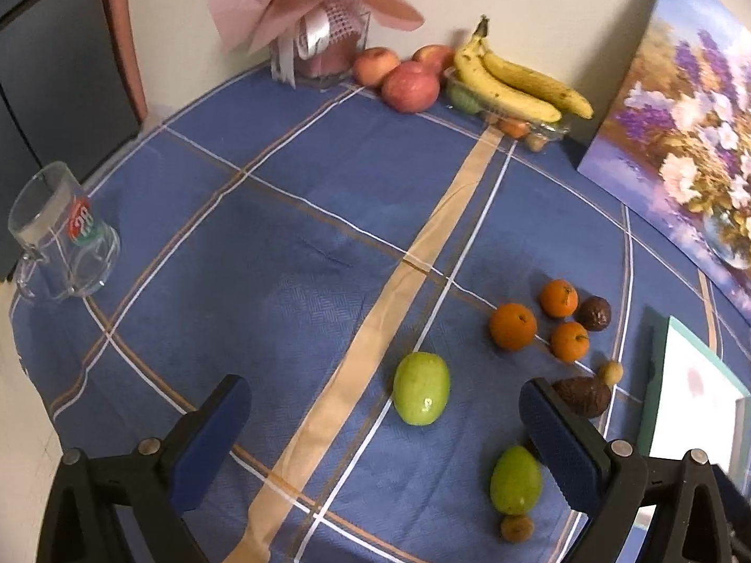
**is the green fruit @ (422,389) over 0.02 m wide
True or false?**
True.

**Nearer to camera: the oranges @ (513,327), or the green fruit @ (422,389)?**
The green fruit.

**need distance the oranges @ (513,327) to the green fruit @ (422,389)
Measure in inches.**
3.6 in.

